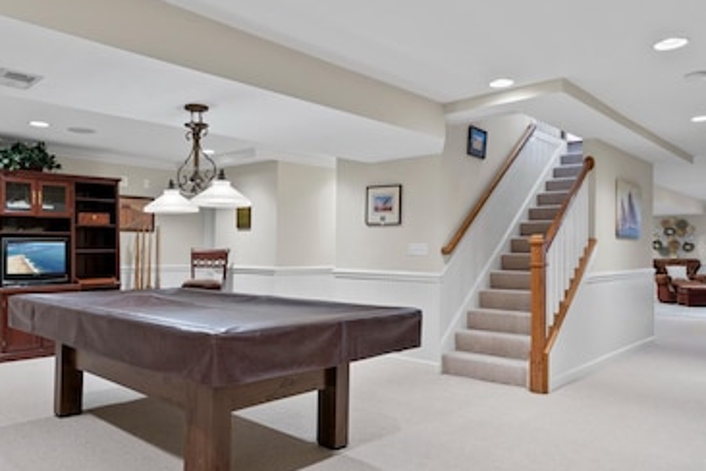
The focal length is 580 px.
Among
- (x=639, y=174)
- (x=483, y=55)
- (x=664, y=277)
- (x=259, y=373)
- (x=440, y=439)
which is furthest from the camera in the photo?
(x=664, y=277)

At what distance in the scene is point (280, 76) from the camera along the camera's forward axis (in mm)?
3818

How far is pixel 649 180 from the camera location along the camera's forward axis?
7.84 metres

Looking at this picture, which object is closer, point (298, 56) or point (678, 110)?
point (298, 56)

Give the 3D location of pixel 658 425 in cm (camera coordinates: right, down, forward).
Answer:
(198, 125, 379)

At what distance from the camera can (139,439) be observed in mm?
3249

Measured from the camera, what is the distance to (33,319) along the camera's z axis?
3.44 m

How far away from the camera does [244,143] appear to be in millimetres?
7019

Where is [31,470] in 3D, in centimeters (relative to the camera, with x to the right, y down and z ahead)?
(-161, 117, 272)

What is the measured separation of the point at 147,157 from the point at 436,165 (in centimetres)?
388

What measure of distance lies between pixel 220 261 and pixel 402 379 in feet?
11.4

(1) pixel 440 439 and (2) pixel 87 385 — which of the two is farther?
(2) pixel 87 385

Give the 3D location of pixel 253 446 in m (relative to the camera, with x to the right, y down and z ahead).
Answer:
(-0.57, 1.21, 3.18)

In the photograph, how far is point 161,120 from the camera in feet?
14.8

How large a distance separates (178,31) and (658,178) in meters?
8.49

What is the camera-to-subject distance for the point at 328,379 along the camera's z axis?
3214 millimetres

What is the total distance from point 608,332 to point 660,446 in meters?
2.96

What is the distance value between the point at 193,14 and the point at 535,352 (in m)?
3.48

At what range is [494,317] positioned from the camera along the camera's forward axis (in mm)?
5635

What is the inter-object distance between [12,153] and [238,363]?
4.86 m

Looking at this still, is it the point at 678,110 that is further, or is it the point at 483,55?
the point at 678,110

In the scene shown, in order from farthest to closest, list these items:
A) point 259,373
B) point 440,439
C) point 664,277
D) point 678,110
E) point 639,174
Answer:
point 664,277
point 639,174
point 678,110
point 440,439
point 259,373

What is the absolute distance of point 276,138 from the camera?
207 inches
